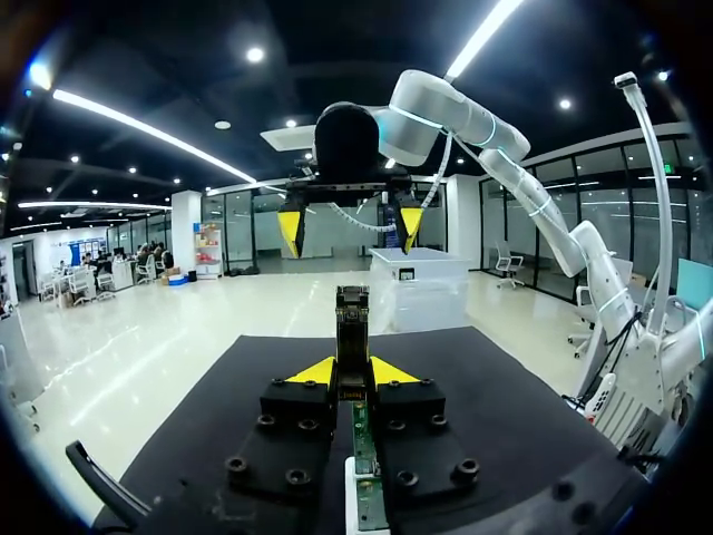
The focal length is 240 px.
Between the spot at (203, 126) and the module near (353, 327), which is nearer the lens? the module near (353, 327)
camera to the spot at (248, 285) distance pls
(in meters) 4.42 m
What's the additional depth of the spot at (263, 255) compared with the spot at (375, 309)? (in meters) 2.62 m
How much distance separates the camera from the spot at (390, 268)? (in meters) 2.38 m
Find the distance between the spot at (252, 124) and the module near (353, 327). (in meters) 3.70 m
